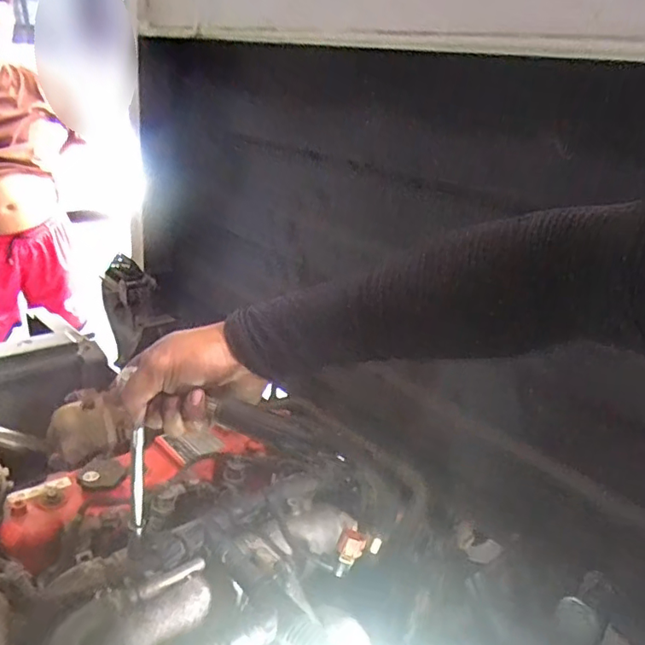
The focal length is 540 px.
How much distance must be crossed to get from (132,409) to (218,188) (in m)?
0.959

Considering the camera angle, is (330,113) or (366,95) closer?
(366,95)

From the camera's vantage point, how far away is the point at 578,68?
1.983ft

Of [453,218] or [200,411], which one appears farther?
[453,218]

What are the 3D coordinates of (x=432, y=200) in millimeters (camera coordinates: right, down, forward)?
(184, -205, 912)

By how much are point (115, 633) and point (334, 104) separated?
0.826 metres

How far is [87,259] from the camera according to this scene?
1.883m

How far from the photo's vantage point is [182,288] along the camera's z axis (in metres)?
1.473

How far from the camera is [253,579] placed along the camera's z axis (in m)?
0.539

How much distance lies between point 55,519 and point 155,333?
49.8 cm

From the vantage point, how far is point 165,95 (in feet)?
3.998

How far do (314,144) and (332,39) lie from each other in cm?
26.2

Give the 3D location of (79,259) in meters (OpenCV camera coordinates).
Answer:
(-0.835, -0.216, 1.869)

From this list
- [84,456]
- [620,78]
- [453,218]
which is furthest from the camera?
[453,218]

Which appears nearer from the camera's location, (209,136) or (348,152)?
(348,152)

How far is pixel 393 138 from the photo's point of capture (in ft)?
3.078

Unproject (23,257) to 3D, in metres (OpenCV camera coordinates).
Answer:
(-0.992, -0.217, 1.803)

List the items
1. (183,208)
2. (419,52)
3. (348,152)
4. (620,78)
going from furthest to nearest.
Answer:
(183,208)
(348,152)
(419,52)
(620,78)

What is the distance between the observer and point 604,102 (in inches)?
25.28

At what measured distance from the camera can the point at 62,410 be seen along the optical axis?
851 mm

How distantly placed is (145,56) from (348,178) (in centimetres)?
56.2

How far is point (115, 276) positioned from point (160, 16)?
57.6 centimetres

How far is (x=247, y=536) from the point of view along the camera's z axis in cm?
62.6
